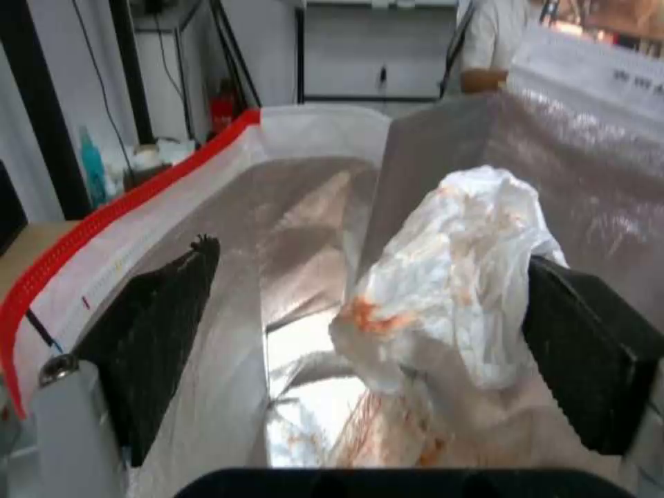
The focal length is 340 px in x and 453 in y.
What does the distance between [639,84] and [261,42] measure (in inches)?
109.53

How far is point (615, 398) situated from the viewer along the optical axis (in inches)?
3.01

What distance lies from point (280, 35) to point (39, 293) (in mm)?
2798

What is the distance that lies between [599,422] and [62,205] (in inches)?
37.78

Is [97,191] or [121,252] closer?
[121,252]

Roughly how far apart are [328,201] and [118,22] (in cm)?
119.1

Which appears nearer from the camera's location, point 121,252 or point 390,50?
point 121,252

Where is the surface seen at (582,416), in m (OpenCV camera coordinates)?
(0.064, 0.033, 0.086)

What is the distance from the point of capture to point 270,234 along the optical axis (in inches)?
11.09

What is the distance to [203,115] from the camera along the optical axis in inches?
84.17

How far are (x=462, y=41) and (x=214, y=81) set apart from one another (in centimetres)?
180.7

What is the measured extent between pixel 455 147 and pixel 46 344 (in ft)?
0.885

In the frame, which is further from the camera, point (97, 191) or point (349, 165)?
point (97, 191)

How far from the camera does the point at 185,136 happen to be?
1.717 m

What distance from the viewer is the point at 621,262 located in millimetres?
212

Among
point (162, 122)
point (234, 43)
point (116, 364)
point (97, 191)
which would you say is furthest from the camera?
point (234, 43)

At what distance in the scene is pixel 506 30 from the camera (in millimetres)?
1622

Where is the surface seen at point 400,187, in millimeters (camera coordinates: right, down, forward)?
(55, -36, 281)

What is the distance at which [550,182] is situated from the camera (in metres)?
0.237

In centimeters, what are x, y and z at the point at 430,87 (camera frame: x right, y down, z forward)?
(85.4, -105.1, 298.4)

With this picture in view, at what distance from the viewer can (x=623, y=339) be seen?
0.252 feet

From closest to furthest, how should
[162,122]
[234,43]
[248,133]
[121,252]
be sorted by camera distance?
1. [121,252]
2. [248,133]
3. [162,122]
4. [234,43]

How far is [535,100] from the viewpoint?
9.25 inches
